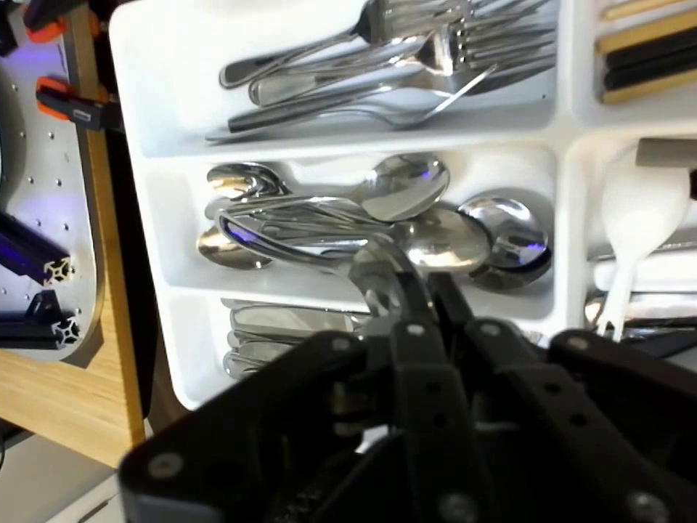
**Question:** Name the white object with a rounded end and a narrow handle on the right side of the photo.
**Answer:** It looks like a white plastic spoon.

**Question:** From the camera, how far is the knives at (x=291, y=317) (cm)? No need to be exact.
**Answer:** 38

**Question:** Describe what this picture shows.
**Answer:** A black gripper reaches over a white divided tray filled with shiny metal cutlery, with a wooden edge and a metal plate to the left.

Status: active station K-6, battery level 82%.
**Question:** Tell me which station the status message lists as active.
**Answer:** The active station is K-6.

**Question:** How much distance separates the camera from point (x=592, y=134) (cm)? No need to be exact.
**Answer:** 24

**Question:** Need to know the nearer one: point (x=424, y=53) or point (x=234, y=410).
**Answer:** point (x=234, y=410)

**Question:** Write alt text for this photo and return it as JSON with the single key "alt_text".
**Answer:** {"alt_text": "A black robotic gripper over a white cutlery tray holding metal forks, spoons and other utensils"}

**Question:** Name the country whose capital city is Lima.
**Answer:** Lima is the capital of Peru.

